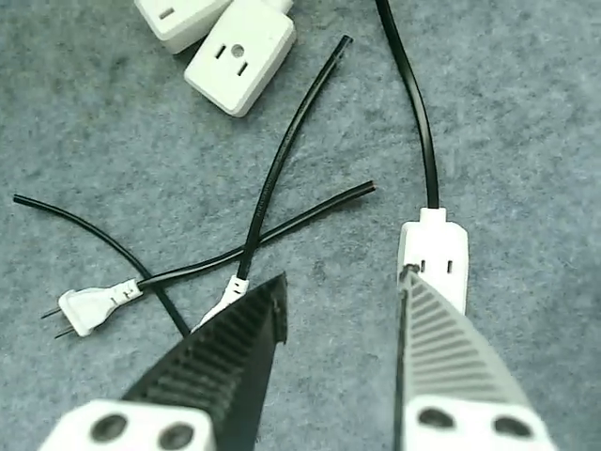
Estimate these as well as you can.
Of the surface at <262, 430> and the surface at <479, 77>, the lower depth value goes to the surface at <479, 77>.
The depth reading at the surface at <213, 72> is 18.6 centimetres.
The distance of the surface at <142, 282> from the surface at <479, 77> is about 19.1 centimetres.
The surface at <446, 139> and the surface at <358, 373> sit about 12.7 centimetres from each other.
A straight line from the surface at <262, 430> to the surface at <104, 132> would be 17.7 centimetres long.
